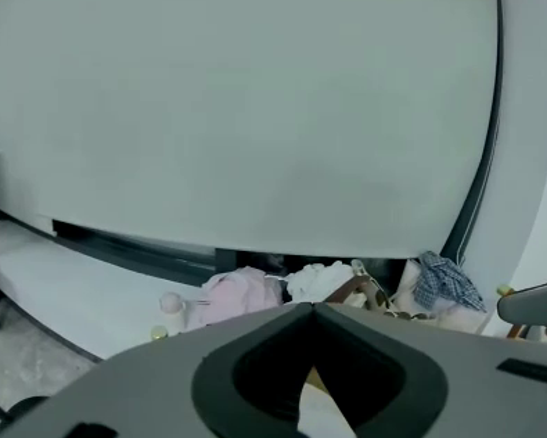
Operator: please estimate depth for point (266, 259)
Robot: About 91.9 centimeters
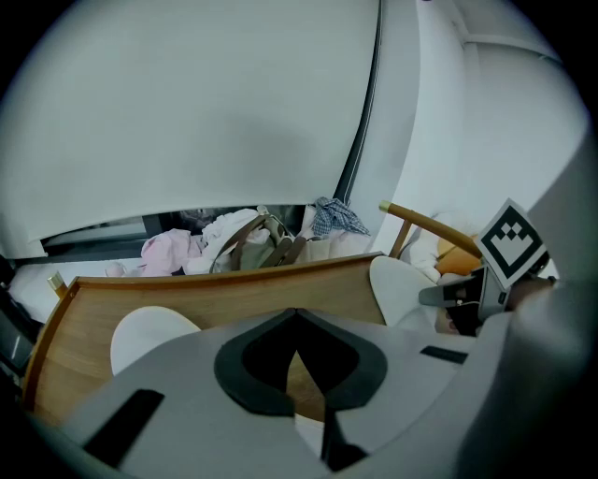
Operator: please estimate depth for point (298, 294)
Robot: About 19.5 centimeters
